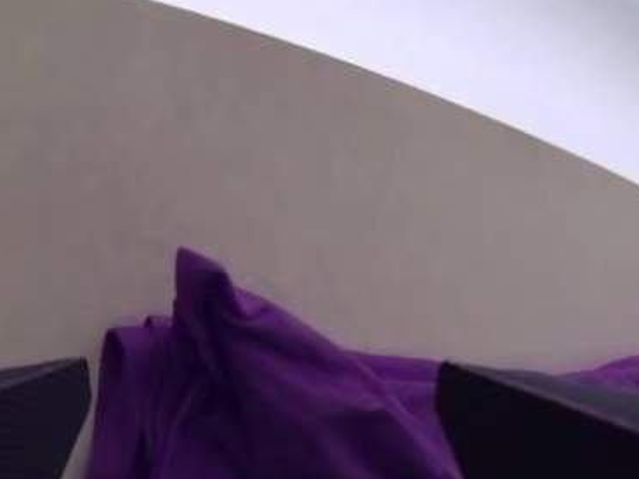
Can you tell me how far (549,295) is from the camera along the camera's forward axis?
1.437 ft

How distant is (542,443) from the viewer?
76 millimetres

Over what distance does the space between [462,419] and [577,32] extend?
490 mm

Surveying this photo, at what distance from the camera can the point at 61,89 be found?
26.2 cm

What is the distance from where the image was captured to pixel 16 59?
9.88 inches

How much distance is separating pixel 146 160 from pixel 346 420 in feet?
0.501

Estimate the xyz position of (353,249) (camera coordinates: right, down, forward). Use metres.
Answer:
(0.019, 0.005, 0.337)

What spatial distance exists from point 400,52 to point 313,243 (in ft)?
0.871

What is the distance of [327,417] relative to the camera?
244 mm

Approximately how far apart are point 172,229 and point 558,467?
9.14 inches

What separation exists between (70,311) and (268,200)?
0.393ft

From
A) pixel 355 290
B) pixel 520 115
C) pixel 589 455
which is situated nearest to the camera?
pixel 589 455

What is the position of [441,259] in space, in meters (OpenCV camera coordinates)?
(0.078, 0.013, 0.376)

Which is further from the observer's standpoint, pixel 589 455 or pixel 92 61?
pixel 92 61

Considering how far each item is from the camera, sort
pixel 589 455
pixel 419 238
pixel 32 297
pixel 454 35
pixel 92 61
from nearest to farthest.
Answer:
pixel 589 455 < pixel 32 297 < pixel 92 61 < pixel 419 238 < pixel 454 35

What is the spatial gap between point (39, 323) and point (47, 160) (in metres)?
0.075

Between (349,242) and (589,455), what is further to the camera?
(349,242)

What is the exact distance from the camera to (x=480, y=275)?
0.395 meters

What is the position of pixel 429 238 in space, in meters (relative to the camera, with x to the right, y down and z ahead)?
(0.070, 0.000, 0.375)

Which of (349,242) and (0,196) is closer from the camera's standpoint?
(0,196)

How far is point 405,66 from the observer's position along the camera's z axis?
536 millimetres

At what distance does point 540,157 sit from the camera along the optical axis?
479 mm

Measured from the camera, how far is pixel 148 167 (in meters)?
0.278
